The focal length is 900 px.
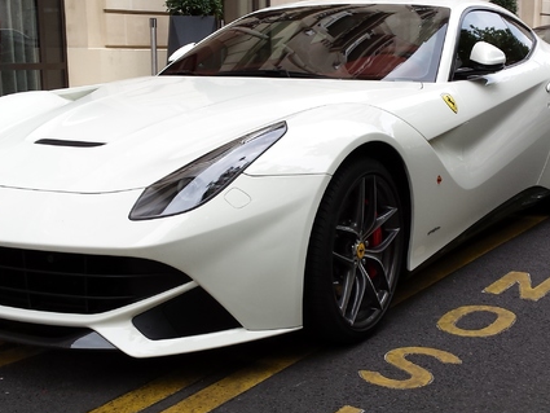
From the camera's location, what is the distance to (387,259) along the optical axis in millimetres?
3745

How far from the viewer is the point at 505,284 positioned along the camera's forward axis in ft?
14.5

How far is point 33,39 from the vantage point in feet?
37.1

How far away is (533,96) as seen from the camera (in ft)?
16.6

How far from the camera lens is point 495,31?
5.11 m

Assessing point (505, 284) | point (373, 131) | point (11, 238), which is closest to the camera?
point (11, 238)

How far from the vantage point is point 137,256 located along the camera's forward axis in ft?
9.40

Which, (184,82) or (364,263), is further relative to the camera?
(184,82)

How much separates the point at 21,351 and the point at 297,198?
127 cm

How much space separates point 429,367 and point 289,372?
524 millimetres

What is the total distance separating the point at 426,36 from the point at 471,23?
0.46m

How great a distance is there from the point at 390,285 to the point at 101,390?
130 centimetres

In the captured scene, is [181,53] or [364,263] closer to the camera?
[364,263]

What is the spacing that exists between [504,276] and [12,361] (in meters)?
2.46

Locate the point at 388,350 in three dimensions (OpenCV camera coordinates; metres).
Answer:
(0.44, 0.56, 3.50)

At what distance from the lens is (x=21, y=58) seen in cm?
1114

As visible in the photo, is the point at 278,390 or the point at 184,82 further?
the point at 184,82

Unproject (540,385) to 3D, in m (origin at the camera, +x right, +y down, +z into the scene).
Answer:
(0.93, 0.63, 3.17)

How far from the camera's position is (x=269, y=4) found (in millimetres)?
15540

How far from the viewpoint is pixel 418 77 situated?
425cm

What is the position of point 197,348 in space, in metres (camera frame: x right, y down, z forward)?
(-0.26, 0.48, 2.99)

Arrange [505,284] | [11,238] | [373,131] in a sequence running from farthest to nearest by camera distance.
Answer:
[505,284] → [373,131] → [11,238]

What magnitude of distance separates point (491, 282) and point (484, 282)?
1.2 inches
